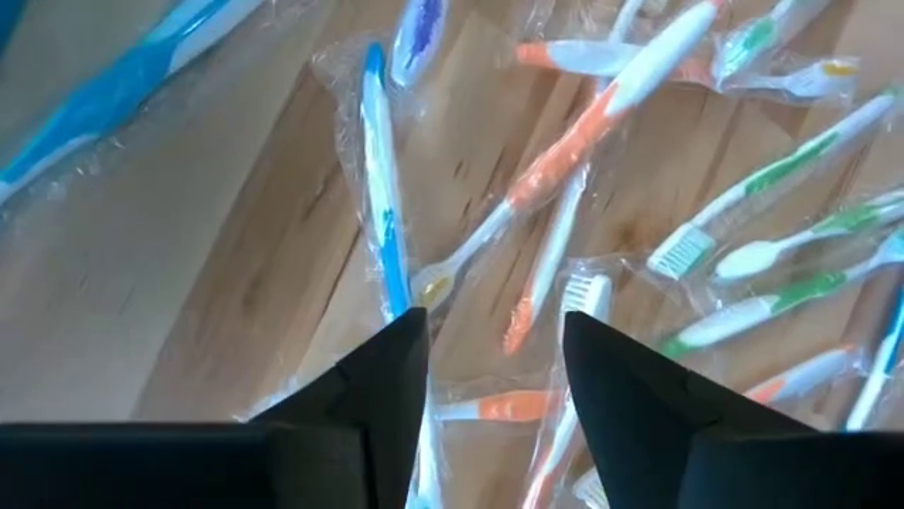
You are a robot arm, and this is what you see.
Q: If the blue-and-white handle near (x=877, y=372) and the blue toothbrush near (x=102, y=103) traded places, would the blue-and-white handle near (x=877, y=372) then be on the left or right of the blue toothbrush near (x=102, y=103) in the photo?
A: left
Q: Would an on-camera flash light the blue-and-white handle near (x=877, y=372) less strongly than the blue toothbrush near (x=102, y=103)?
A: yes
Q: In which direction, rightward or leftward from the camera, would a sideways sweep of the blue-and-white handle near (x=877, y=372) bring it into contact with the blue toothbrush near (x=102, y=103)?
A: leftward
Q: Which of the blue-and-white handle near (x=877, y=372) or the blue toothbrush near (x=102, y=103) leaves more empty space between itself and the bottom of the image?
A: the blue toothbrush
